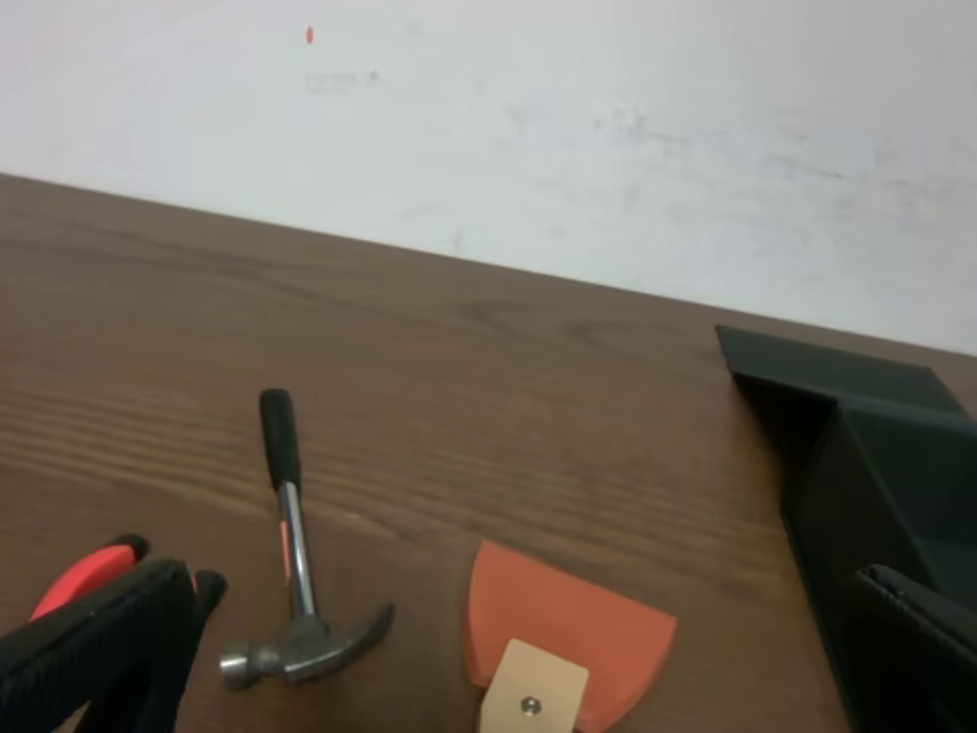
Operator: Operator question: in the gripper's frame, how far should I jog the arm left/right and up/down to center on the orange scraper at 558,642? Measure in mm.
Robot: The sideways and vertical offset from the gripper's axis to the orange scraper at 558,642 is 16 mm to the right and 150 mm down.
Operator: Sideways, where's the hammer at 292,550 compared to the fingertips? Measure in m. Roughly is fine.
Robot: Seen from the wrist camera, the hammer at 292,550 is offset from the fingertips by 0.10 m to the left.
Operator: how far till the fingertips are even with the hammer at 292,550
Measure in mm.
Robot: Measured along the approach axis, the fingertips are short of the hammer at 292,550 by 154 mm.
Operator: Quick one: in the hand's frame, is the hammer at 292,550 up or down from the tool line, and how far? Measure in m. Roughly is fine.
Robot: The up/down offset of the hammer at 292,550 from the tool axis, in the gripper frame, is 0.13 m down.
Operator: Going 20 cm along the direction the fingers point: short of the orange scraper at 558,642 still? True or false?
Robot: False
